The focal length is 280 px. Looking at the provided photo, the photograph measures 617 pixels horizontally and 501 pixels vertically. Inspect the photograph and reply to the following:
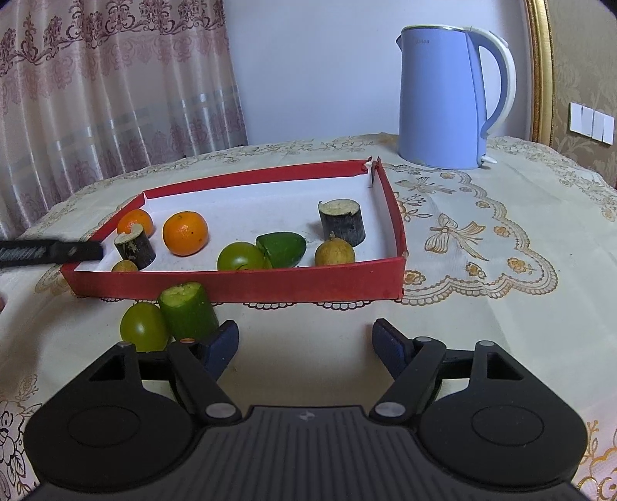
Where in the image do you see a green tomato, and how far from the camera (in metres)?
[239,257], 0.195 metres

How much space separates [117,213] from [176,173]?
24.1cm

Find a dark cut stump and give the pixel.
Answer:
(135, 246)

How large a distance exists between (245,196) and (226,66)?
114.2 cm

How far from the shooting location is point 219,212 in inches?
12.69

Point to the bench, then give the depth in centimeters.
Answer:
[481,292], 17.4 centimeters

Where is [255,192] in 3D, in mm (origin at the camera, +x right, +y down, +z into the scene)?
(-61, -78, 341)

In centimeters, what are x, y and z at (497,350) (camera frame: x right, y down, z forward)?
(6.2, 3.0, 7.4)

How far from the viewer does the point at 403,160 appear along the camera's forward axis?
0.43 m

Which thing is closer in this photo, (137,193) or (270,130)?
(137,193)

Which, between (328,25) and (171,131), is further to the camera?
(171,131)

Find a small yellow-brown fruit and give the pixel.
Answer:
(124,265)

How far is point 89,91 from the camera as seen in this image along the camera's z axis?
664 mm

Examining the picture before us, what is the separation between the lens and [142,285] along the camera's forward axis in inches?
7.71

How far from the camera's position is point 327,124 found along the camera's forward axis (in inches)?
42.97

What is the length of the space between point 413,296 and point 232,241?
0.559 feet

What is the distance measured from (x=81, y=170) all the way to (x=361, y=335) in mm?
1063

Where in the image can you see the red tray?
(239, 284)

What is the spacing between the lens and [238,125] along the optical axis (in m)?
1.27

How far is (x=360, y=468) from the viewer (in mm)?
40

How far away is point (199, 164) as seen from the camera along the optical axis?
1.760 feet

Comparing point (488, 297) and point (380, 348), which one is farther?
point (488, 297)
